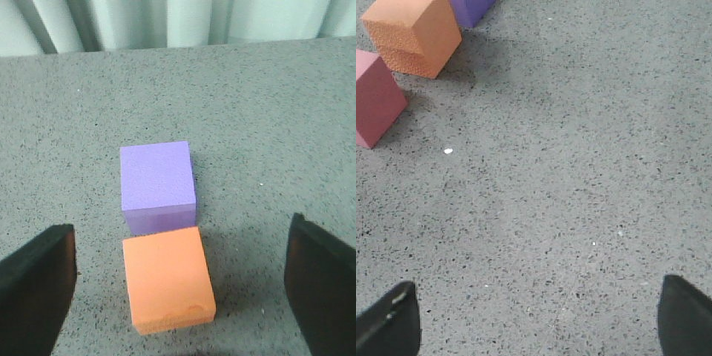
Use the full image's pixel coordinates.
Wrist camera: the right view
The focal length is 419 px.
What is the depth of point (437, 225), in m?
0.329
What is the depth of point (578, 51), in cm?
41.8
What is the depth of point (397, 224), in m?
0.335
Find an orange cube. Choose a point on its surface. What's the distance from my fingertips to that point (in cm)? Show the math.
Where the fingertips would meet: pixel (548, 310), depth: about 11.7 cm
Orange cube: pixel (415, 35), depth: about 38.1 cm
Forward = object depth - fingertip depth = 38.1 - 11.7 = 26.4 cm
Right of the fingertips: about -11.3 cm
Down from the fingertips: about -17.6 cm
Total distance = sqrt(forward^2 + right^2 + down^2) = sqrt(26.4^2 + (-11.3)^2 + (-17.6)^2) = 33.7 cm
